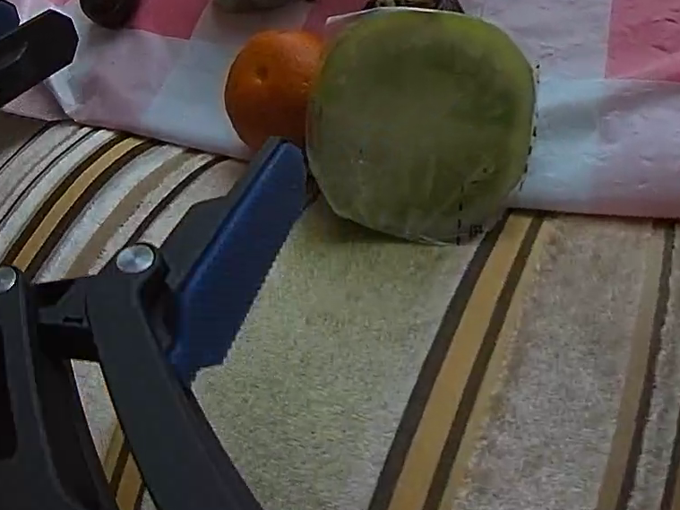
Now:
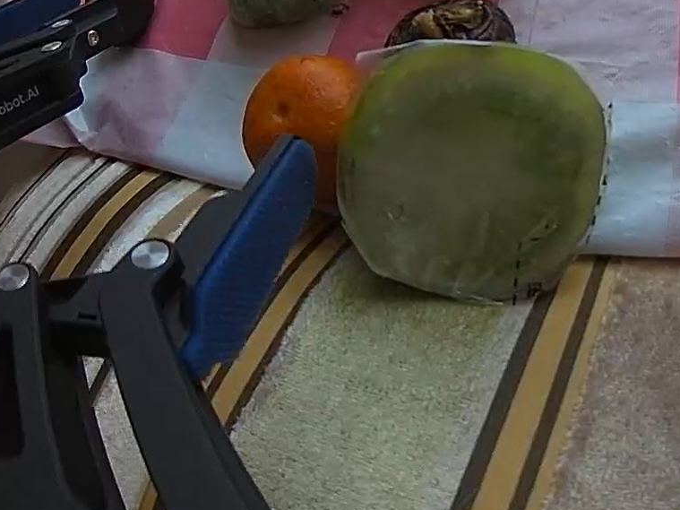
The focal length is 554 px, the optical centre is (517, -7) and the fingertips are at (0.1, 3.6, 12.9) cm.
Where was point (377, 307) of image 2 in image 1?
[337, 250]
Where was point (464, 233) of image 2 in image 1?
[414, 177]
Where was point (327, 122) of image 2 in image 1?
[300, 83]
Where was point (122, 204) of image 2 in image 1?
[104, 168]
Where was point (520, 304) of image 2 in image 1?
[464, 245]
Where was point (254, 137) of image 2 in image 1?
[236, 96]
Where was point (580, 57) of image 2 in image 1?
[520, 37]
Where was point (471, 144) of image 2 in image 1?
[420, 94]
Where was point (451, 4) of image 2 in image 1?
out of view
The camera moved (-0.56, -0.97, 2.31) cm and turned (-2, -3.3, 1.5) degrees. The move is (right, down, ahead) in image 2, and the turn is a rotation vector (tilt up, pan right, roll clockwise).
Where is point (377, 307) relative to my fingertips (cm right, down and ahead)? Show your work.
Same point in image 1: (337, 250)
Lens distortion: too large to triangulate
Estimated depth ≈ 11.3 cm
Right of the camera ≈ -3.3 cm
Down from the camera ≈ 7.4 cm
Offset = (right, down, depth) − fingertips = (-3.3, 7.4, 11.3) − (0.1, 3.6, 12.9) = (-3.4, 3.8, -1.6) cm
Would closing now pinch that exact spot? no
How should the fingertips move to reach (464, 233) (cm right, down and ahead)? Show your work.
Same point in image 1: (414, 177)
Lens distortion: too large to triangulate
Estimated depth ≈ 11.0 cm
Right of the camera ≈ -1.1 cm
Down from the camera ≈ 5.1 cm
Offset = (right, down, depth) − fingertips = (-1.1, 5.1, 11.0) − (0.1, 3.6, 12.9) = (-1.2, 1.5, -1.9) cm
Would closing now pinch that exact spot? yes
